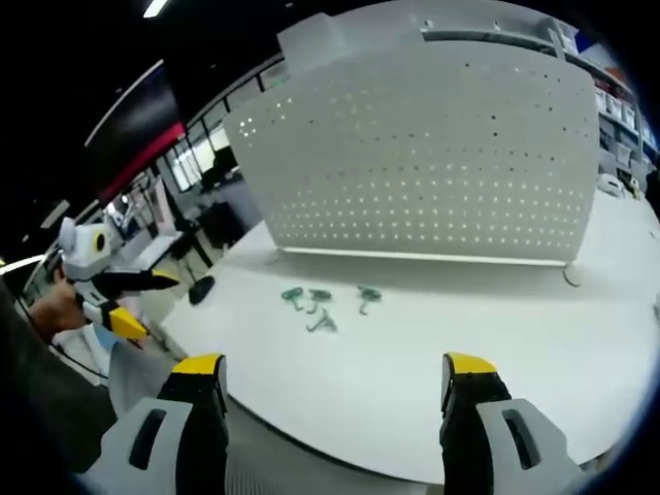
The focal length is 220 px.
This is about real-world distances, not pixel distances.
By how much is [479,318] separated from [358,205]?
280 mm

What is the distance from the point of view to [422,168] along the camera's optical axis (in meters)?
0.295

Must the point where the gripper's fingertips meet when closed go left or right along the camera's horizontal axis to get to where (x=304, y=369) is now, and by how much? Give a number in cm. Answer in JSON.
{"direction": "left", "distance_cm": 5.4}

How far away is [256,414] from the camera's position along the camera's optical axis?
23.6 centimetres

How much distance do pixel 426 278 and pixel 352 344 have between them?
0.564ft

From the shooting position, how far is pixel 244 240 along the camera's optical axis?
0.708 m

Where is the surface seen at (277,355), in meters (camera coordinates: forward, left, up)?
(0.317, 0.090, -0.160)

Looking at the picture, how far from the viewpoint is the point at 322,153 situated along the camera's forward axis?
0.348 metres

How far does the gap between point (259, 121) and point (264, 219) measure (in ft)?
0.808

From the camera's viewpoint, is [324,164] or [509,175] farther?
[324,164]

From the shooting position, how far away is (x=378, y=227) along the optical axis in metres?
0.401

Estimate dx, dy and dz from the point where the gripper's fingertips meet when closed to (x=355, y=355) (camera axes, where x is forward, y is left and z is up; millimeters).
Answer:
(157, -19, -85)

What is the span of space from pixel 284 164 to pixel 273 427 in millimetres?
446

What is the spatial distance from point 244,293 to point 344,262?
0.241 metres

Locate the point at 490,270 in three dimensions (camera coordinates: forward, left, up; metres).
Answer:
(0.319, -0.281, -0.028)

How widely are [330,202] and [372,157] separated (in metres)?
0.127

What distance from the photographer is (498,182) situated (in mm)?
247

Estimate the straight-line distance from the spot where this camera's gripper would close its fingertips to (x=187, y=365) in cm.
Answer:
9.5

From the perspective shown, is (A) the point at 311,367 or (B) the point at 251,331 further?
(B) the point at 251,331

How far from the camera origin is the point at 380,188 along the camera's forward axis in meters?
0.349

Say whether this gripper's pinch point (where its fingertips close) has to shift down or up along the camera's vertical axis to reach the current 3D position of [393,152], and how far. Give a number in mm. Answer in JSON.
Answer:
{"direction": "up", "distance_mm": 212}

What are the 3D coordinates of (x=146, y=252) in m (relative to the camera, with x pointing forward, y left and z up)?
(0.737, 0.864, 0.014)

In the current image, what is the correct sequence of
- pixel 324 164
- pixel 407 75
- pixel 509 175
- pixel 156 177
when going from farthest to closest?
pixel 156 177
pixel 324 164
pixel 509 175
pixel 407 75

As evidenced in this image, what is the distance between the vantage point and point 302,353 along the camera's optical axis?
0.310m

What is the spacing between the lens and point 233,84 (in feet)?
9.738

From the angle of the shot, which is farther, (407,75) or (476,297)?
(476,297)

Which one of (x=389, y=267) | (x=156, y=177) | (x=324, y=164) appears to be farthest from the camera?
(x=156, y=177)
